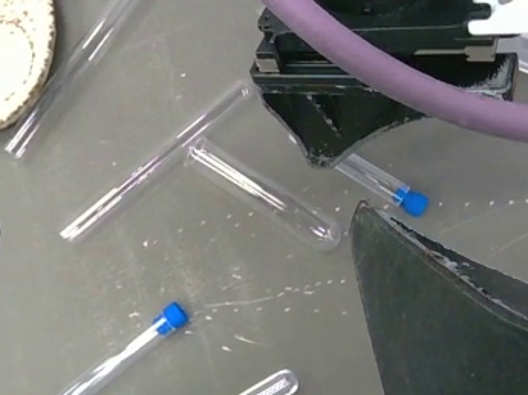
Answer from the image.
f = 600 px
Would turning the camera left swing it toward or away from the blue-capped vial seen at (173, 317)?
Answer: toward
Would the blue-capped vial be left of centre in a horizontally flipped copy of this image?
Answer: no
